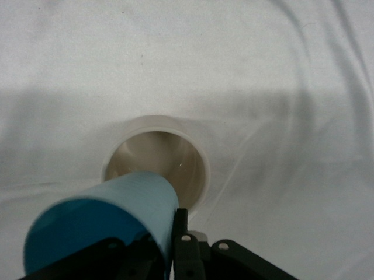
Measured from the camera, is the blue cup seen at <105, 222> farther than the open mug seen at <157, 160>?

nope

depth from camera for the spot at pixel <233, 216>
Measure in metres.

0.319 m

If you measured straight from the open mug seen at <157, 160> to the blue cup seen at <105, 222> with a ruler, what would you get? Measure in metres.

0.109 m

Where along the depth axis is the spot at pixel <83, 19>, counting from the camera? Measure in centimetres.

22.7 cm

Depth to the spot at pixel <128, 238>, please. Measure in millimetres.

180 mm

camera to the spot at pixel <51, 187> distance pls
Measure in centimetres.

26.7 cm

